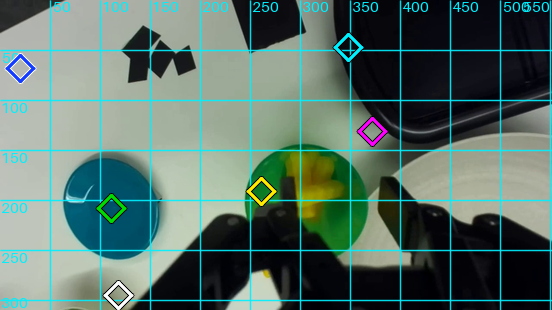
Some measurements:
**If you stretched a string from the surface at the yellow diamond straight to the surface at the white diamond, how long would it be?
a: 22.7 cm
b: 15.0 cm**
a

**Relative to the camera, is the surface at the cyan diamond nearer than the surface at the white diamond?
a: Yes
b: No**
a

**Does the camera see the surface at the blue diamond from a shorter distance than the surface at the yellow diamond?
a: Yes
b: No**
b

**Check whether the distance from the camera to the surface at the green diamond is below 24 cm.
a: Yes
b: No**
b

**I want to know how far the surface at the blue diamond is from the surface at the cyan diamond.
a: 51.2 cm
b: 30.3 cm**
b

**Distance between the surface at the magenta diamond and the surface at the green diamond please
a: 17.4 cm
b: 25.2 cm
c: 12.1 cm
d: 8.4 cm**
b

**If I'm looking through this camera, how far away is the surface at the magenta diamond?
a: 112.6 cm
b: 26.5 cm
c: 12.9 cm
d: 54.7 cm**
b

